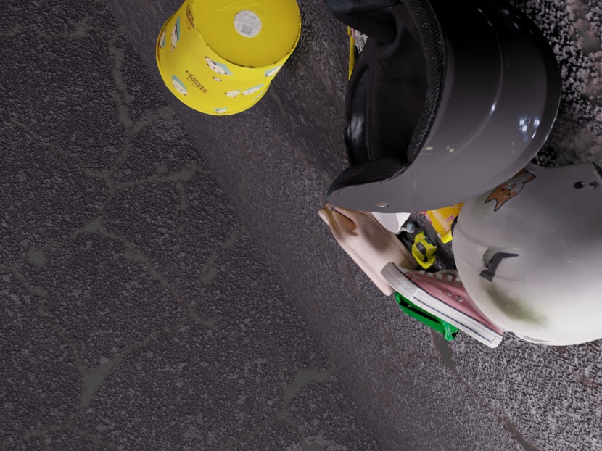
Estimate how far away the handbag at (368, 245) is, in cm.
135.1
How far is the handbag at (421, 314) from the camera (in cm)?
127.5
